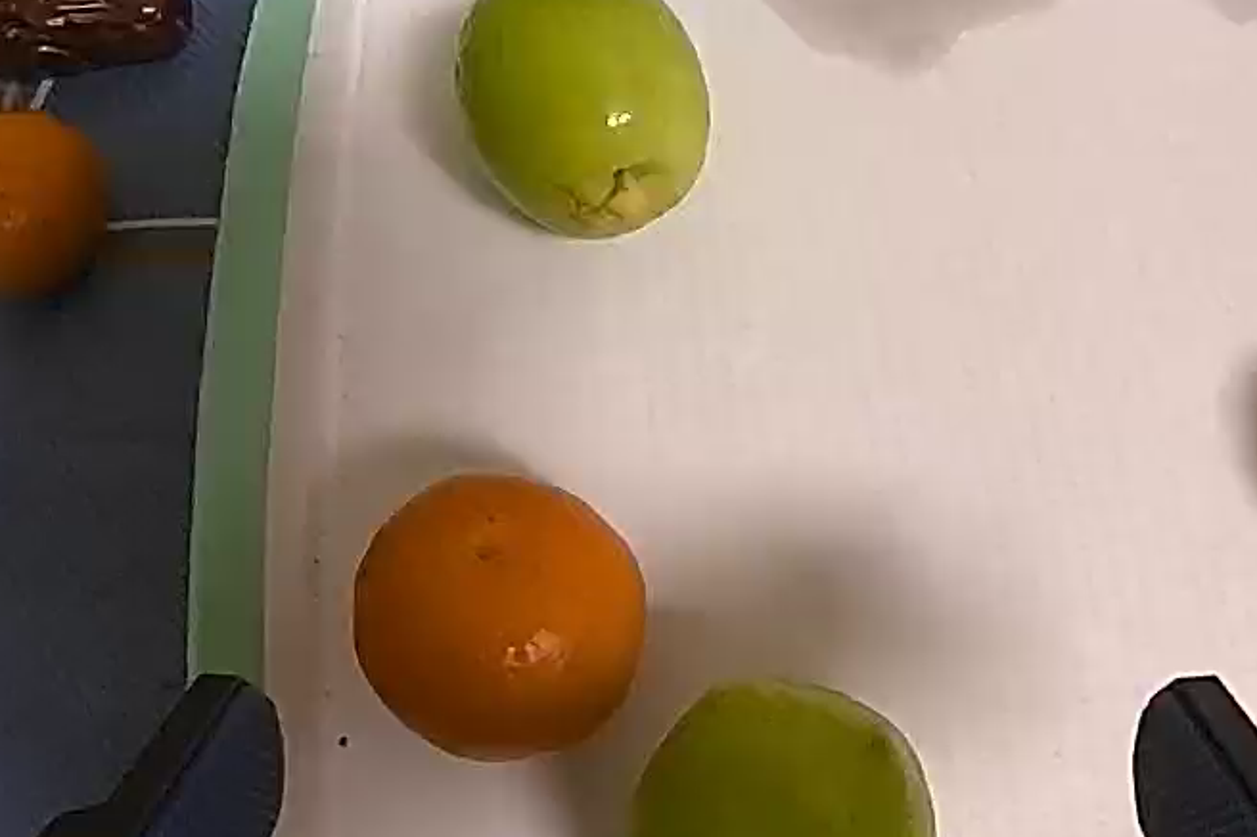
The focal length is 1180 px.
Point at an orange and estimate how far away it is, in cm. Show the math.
Location: (497, 606)
Endpoints: (353, 615), (644, 615)
Size in the image = 644 − 353 = 291 px
True size ≈ 3.7 cm
Distance from the camera = focal length × true size / size in the image = 1180 × 3.7 / 291 = 15.0 cm
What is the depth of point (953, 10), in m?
0.205
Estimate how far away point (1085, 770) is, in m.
0.151
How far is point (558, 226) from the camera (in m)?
0.175
